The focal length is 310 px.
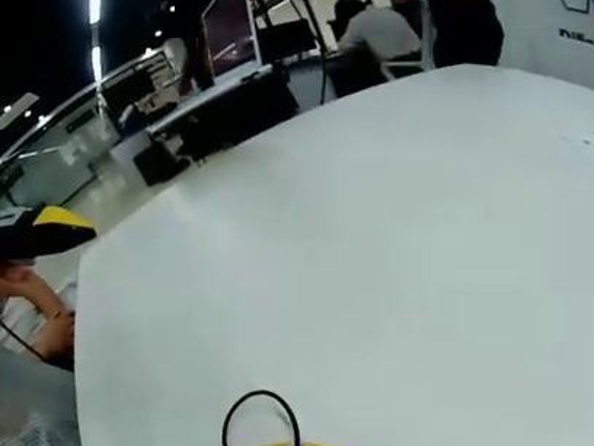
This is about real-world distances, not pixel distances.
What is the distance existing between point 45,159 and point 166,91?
2.362m

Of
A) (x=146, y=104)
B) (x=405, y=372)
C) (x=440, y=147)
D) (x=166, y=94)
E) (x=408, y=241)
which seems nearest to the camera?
(x=405, y=372)

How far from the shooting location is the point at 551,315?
11.8 centimetres

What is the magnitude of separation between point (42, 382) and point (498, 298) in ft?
1.129

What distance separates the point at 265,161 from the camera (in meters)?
0.420

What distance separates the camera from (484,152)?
27.9 centimetres

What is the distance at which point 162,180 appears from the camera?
3.478 meters

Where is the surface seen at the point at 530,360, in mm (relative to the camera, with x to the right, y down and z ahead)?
(112, 57, 104)

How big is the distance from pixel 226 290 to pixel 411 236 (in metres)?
0.136

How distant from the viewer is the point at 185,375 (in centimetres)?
16.0

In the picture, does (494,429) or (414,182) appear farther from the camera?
(414,182)

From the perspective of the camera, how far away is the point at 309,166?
35.2cm

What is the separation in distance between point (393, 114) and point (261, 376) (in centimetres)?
42.8

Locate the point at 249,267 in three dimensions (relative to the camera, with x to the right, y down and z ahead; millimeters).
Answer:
(-36, 33, 228)

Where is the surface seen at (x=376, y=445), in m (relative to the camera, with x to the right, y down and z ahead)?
(0.034, 0.089, 0.099)

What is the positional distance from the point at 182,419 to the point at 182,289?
0.116 metres

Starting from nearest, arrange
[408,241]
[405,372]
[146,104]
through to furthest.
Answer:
[405,372], [408,241], [146,104]

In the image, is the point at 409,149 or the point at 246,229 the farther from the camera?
the point at 409,149

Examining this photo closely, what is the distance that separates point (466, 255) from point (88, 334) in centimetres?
32.2

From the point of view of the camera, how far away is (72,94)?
382.2 cm

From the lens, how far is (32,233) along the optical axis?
0.141 metres

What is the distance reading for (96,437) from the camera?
0.133 meters

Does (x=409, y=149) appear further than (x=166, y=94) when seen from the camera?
No
